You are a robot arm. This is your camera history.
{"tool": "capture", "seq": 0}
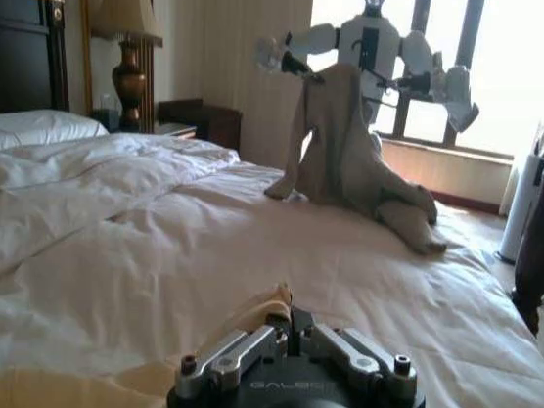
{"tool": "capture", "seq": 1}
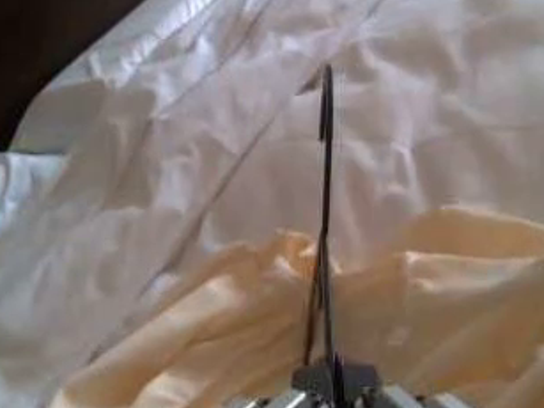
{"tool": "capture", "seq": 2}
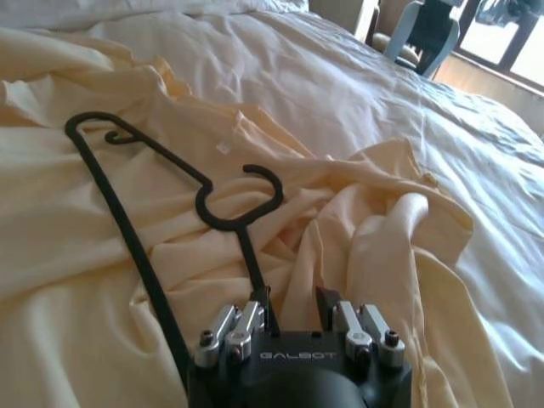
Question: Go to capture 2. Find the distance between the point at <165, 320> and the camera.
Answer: 198 millimeters

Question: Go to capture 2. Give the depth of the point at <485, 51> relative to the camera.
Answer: 3489 millimeters

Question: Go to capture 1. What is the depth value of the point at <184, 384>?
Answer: 531 millimeters

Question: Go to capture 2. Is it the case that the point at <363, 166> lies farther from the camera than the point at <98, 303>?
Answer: yes

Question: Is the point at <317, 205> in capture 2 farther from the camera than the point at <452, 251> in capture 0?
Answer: no

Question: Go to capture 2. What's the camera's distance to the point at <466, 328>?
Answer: 245 millimeters

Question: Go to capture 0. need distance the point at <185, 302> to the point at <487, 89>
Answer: 4448 millimeters

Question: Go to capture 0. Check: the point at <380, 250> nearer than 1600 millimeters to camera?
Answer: yes

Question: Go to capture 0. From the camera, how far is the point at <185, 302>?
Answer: 614 millimeters

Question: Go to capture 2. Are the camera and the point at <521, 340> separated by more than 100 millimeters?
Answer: yes

